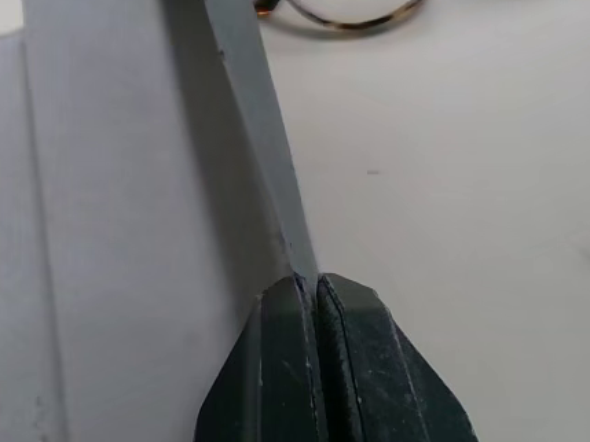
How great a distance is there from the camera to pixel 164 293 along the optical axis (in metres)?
0.112

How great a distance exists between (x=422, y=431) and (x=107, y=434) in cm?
6.4

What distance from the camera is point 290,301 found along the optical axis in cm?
8.3

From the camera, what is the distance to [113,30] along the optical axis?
0.146 m

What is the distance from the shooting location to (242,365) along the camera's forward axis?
0.228ft

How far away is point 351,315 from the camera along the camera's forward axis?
7.7 cm

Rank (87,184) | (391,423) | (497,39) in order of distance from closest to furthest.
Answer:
(391,423), (87,184), (497,39)

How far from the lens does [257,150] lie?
12.0 cm

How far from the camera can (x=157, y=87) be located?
0.142 meters

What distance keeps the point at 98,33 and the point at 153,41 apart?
1.5 cm

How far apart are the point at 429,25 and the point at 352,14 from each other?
2.2 cm

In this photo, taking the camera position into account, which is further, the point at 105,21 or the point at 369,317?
the point at 105,21

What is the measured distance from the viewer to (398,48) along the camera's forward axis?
6.25 inches

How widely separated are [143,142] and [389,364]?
0.087 metres

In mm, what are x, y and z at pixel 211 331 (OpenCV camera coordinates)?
(-17, 22, 108)

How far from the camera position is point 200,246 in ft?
0.387

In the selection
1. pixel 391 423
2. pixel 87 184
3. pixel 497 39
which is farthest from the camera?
pixel 497 39

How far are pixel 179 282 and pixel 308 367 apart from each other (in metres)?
0.052

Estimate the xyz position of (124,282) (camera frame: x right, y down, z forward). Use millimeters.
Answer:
(-36, 13, 114)

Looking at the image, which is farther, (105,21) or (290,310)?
(105,21)

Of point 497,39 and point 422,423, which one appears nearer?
point 422,423

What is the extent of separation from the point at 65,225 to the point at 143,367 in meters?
0.039

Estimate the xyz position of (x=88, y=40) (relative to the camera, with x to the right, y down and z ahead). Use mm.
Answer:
(-55, -48, 144)
